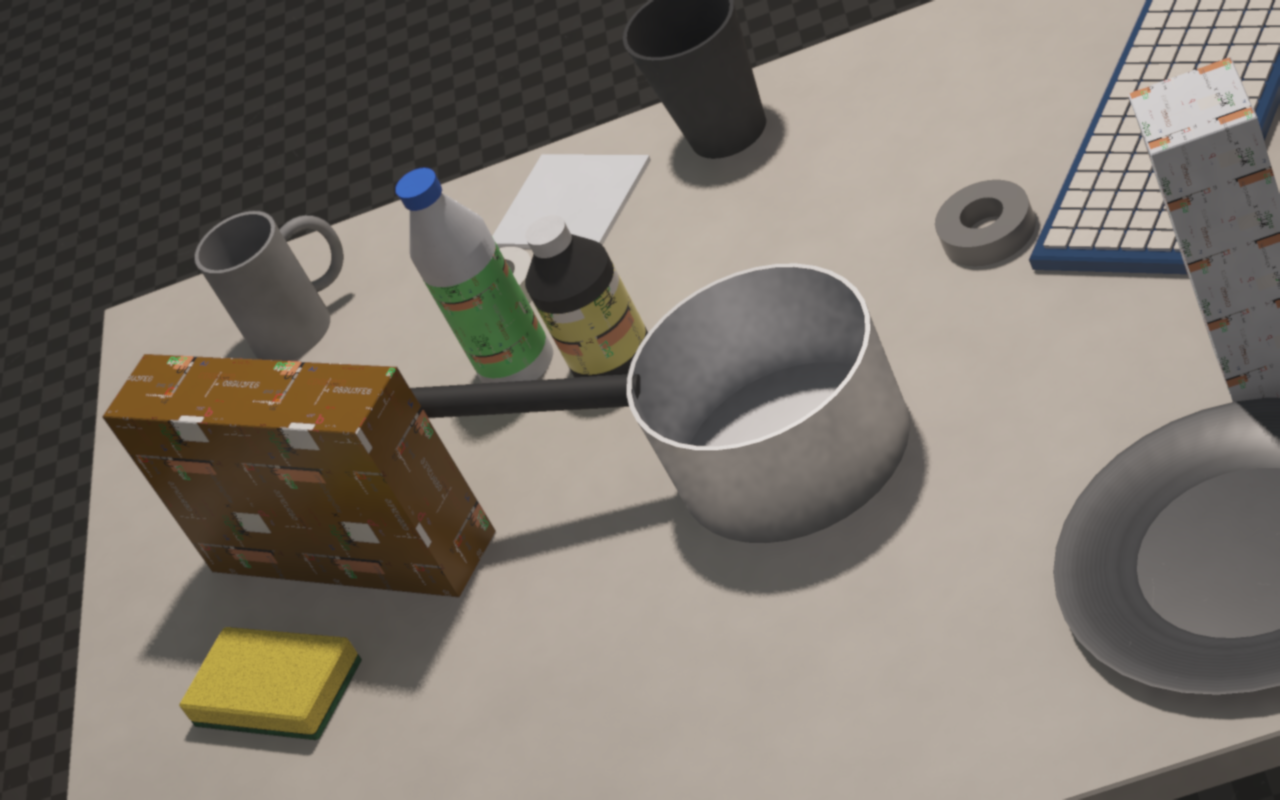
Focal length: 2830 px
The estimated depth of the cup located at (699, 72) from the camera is 6.9 ft.
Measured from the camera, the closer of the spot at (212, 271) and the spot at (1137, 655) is the spot at (1137, 655).
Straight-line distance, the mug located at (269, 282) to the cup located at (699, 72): 1.2 ft.
